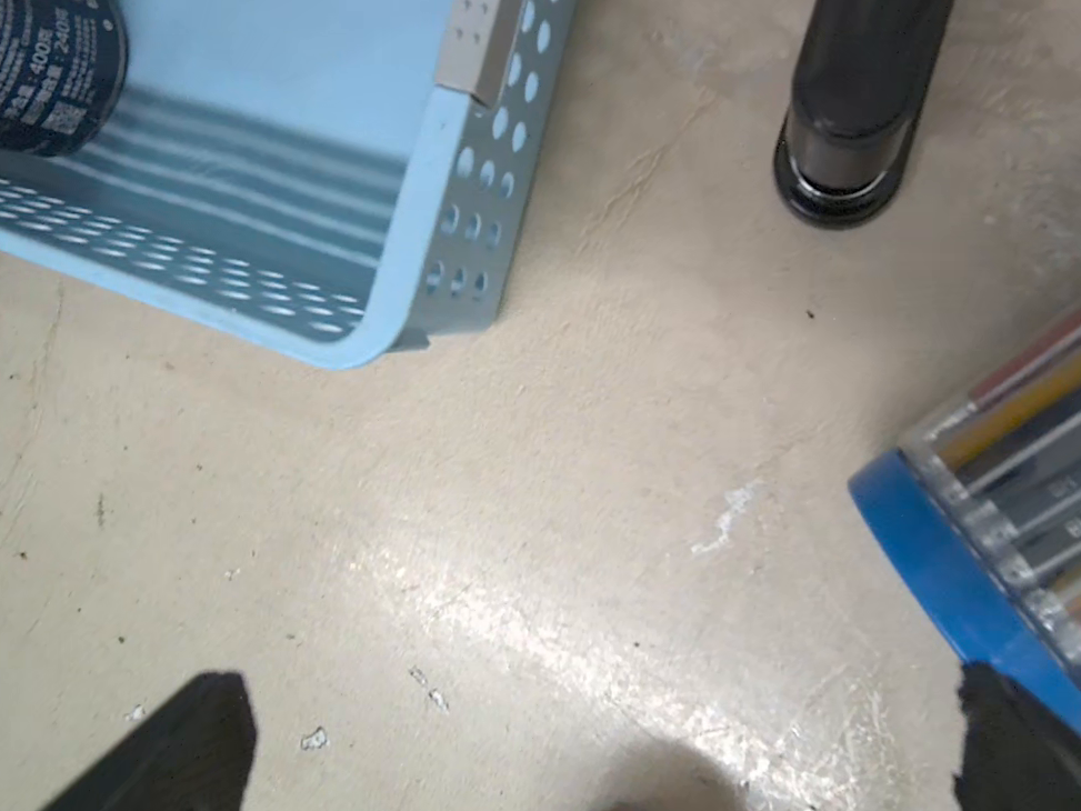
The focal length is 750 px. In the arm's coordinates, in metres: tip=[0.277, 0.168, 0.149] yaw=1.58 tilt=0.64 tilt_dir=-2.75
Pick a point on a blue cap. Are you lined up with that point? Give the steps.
Blue cap: at (941, 570)
Spot straight below the gripper: (727, 537)
Error right in the picture ~ 0.050 m
Error up in the picture ~ 0.007 m (as if seen from straight overhead; perspective puts the point's pixel below the landing spot)
Picture right, in the arm's axes = (cos(yaw), sin(yaw)) = (cos(1.58), sin(1.58)) = (-0.009, 1.000)
Picture up, in the arm's axes = (-sin(yaw), cos(yaw)) = (-1.000, -0.009)
Move = error right * picture right + error up * picture up = 0.050 * (-0.009, 1.000) + 0.007 * (-1.000, -0.009) = (-0.007, 0.050) m
Goal = tip + move = (0.277, 0.168) + (-0.007, 0.050) = (0.270, 0.218) m
Length of the move = sqrt((-0.007)**2 + 0.050**2) = 0.050 m
Lined up (within 0.02 m)? 0.050 >= 0.02, so no
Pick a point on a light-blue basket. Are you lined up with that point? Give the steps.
Light-blue basket: at (297, 190)
Spot straight below the gripper: (727, 537)
Error right in the picture ~ -0.157 m
Error up in the picture ~ 0.110 m
Picture right, in the arm's axes = (cos(yaw), sin(yaw)) = (cos(1.58), sin(1.58)) = (-0.009, 1.000)
Picture up, in the arm's axes = (-sin(yaw), cos(yaw)) = (-1.000, -0.009)
Move = error right * picture right + error up * picture up = -0.157 * (-0.009, 1.000) + 0.110 * (-1.000, -0.009) = (-0.109, -0.158) m
Goal = tip + move = (0.277, 0.168) + (-0.109, -0.158) = (0.168, 0.010) m
Length of the move = sqrt((-0.109)**2 + (-0.158)**2) = 0.192 m
Lined up (within 0.02 m)? 0.192 >= 0.02, so no
